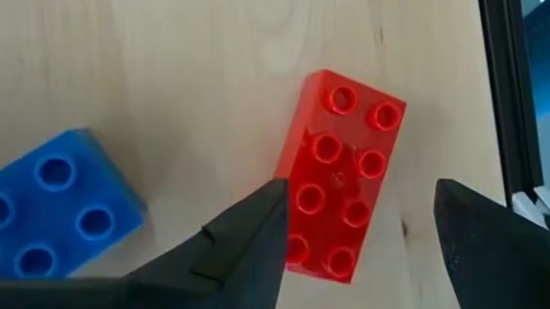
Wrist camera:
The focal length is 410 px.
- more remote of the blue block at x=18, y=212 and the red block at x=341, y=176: the red block
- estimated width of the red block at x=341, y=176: 3.4 cm
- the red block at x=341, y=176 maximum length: 6.3 cm
